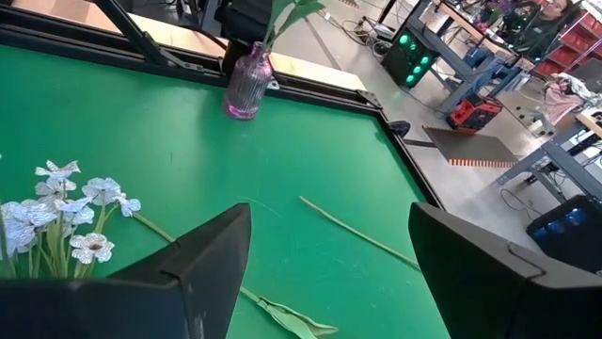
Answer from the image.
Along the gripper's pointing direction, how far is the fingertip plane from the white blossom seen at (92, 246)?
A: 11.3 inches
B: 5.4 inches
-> B
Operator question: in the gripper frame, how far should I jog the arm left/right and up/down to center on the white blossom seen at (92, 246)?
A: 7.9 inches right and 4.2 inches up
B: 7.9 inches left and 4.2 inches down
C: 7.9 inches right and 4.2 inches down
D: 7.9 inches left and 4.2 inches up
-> B
